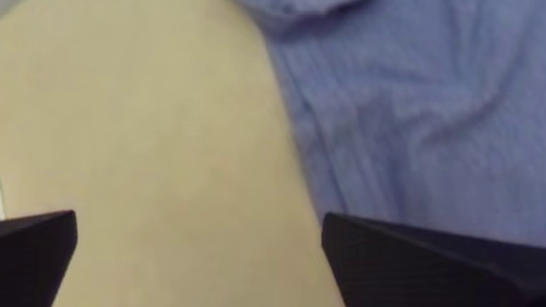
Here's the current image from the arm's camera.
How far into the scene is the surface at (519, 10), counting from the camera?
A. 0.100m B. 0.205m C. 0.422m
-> B.
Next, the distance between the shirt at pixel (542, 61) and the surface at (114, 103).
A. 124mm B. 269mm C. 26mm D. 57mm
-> B.
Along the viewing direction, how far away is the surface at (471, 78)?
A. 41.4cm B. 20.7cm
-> B.
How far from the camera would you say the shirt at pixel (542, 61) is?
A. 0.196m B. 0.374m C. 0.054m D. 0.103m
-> A.
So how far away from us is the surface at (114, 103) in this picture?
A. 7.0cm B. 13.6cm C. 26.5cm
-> C.
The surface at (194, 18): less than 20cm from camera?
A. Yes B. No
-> B.
